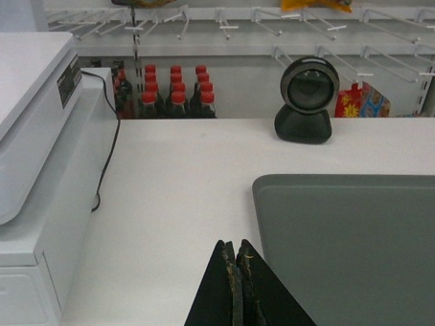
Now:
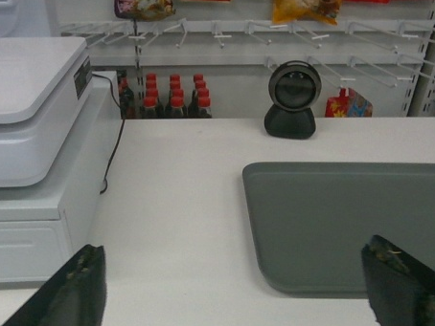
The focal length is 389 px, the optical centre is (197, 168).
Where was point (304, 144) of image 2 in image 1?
[319, 150]
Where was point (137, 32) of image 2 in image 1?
[135, 21]
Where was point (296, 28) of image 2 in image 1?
[307, 15]
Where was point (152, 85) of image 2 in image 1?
[152, 78]
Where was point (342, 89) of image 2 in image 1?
[356, 83]
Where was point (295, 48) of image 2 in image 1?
[305, 37]
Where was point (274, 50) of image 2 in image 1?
[282, 39]
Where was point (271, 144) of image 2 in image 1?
[283, 150]
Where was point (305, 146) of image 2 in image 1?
[320, 153]
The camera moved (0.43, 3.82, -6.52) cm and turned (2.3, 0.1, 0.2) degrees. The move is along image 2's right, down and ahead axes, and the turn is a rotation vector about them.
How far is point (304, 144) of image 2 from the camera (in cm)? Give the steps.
Match in image 1: (319, 150)
Lens distortion: small
Corrected for the turn = (319, 150) rotated by (-2.3, -0.1, -0.2) degrees = (318, 165)
Shift in y = 165 - 144 = 21 px
Pixels from centre = 165 - 168 = -3 px
Depth = (focal length * move down - pixels from centre * move ahead) / shift = (389 * 3.82 - (-3) * (-6.52)) / 21 = (1485.98 - 19.56) / 21 = 1466.42 / 21 = 69.8 cm
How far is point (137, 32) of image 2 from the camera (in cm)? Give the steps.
Match in image 1: (135, 21)
Lens distortion: small
Corrected for the turn = (135, 21) rotated by (-2.3, -0.1, -0.2) degrees = (135, 39)
Shift in y = 39 - 32 = 7 px, too small to triangulate
Depth by eye ~ 109.1 cm
